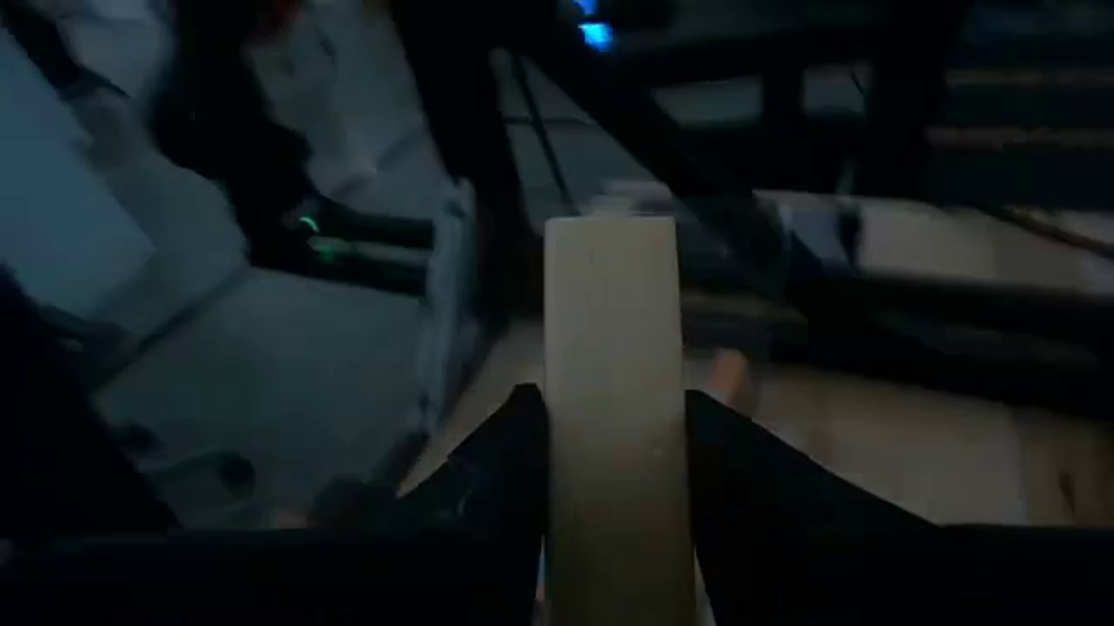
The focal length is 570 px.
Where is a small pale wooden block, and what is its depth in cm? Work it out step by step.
Position in the image: (620, 541)
Edges: (551, 422), (683, 421)
Size in the image = √((683 − 551)² + (422 − 421)²) = 132 px
Physical size ≈ 2.2 cm
Depth = focal length × physical size / size in the image = 570 × 2.2 / 132 = 9.5 cm
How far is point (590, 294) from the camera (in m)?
0.099
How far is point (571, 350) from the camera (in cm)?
9.7
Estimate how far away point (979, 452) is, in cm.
27.2
